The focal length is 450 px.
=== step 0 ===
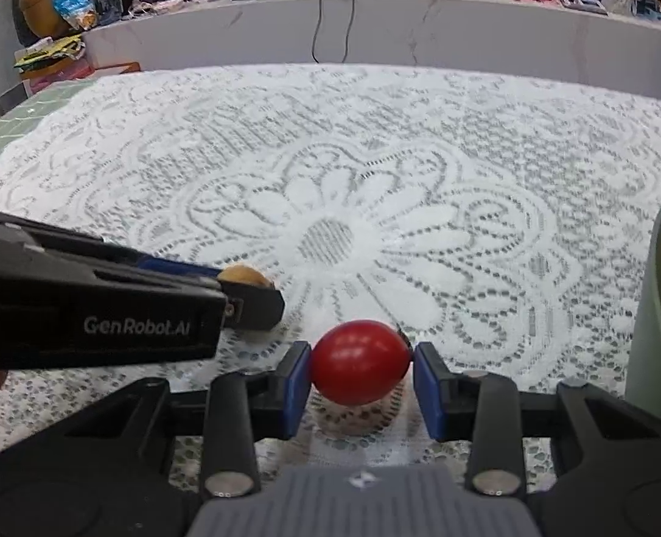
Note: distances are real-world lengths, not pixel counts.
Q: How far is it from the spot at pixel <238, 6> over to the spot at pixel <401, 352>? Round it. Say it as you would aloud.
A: sixty-five inches
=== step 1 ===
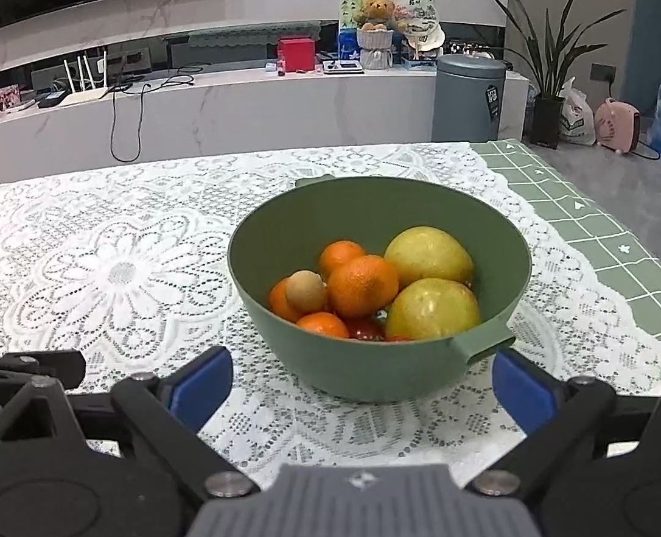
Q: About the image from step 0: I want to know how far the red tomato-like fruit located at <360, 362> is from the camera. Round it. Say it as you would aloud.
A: five inches
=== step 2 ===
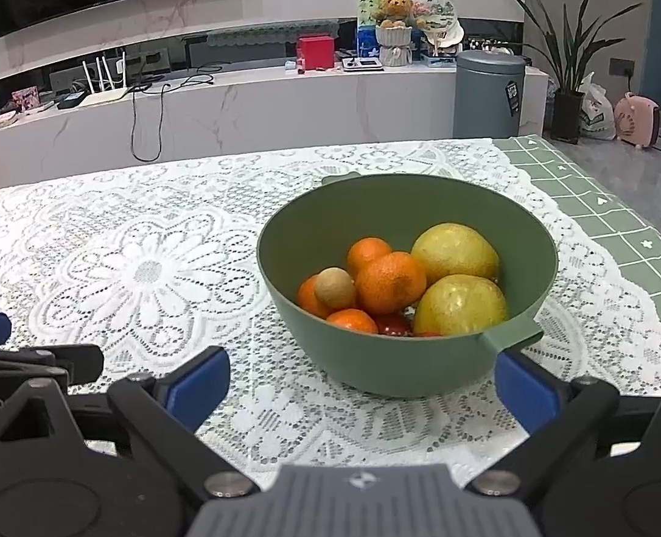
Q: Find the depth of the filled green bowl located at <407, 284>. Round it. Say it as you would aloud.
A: eleven inches
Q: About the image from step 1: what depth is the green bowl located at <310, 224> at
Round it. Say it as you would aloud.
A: fourteen inches
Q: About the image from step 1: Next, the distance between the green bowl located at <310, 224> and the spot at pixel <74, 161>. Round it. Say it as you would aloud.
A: sixty-five inches
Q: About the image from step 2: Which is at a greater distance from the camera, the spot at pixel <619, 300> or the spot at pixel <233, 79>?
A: the spot at pixel <233, 79>
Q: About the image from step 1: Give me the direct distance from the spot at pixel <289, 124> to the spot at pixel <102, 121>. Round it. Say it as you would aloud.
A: twenty-nine inches
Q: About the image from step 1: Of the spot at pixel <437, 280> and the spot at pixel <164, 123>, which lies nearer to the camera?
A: the spot at pixel <437, 280>
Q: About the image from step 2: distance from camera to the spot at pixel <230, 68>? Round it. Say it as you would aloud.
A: sixty-nine inches
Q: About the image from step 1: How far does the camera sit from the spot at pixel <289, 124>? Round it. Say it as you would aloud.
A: sixty-five inches
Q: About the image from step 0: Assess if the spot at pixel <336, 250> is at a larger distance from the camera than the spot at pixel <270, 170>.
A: nope
